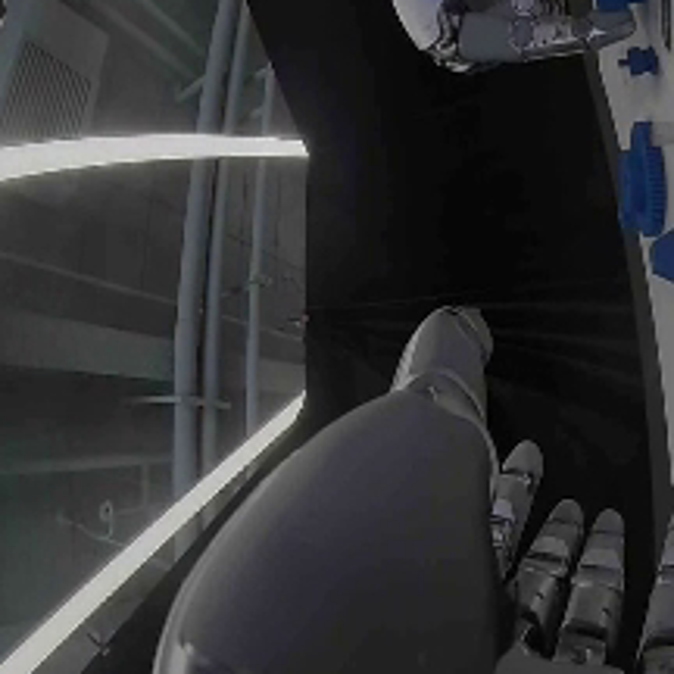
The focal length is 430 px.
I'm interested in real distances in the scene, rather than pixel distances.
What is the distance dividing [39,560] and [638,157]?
2.605 metres

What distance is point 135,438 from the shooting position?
2309mm

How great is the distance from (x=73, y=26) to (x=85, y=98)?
0.385m

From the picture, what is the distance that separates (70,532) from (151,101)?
209.5 centimetres

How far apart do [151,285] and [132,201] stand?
409 mm

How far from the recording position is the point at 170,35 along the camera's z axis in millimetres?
2624

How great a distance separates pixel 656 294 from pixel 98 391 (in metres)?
2.480

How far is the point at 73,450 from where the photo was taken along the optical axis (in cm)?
202.6

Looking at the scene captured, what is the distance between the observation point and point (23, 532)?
5.918ft

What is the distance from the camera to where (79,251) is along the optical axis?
207.8 cm

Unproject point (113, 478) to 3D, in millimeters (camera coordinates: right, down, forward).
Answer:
(-1270, 612, 2200)

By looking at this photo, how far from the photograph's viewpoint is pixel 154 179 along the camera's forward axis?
8.015ft

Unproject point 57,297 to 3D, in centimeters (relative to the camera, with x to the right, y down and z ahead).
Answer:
(-143.9, -17.7, 196.8)

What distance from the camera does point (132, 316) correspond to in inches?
90.66

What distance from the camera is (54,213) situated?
196.3 centimetres

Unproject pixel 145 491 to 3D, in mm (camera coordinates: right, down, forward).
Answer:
(-1141, 701, 2329)

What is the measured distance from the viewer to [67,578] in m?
1.942
